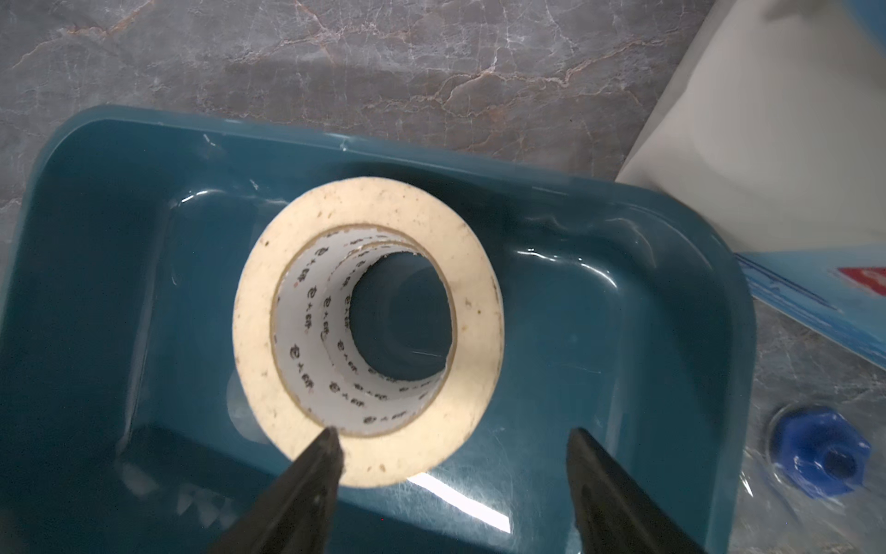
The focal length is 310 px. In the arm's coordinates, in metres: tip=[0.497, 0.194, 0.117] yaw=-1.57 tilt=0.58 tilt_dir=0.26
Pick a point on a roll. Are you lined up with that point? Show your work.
Roll: pixel (312, 385)
Where the gripper would land: (462, 416)
Offset right in the picture: about -0.071 m
Offset up in the picture: about 0.005 m
Picture right, in the arm's axes = (cos(yaw), sin(yaw)) = (cos(-1.57), sin(-1.57)) = (0.001, -1.000)
Picture up, in the arm's axes = (-sin(yaw), cos(yaw)) = (1.000, 0.001)
Move = offset right * picture right + offset up * picture up = -0.071 * (0.001, -1.000) + 0.005 * (1.000, 0.001) = (0.005, 0.071) m
Goal = tip + move = (0.497, 0.194) + (0.005, 0.071) = (0.502, 0.265) m
Distance to move = sqrt(0.005^2 + 0.071^2) = 0.071 m
Lined up (within 0.02 m)? 0.071 >= 0.02, so no
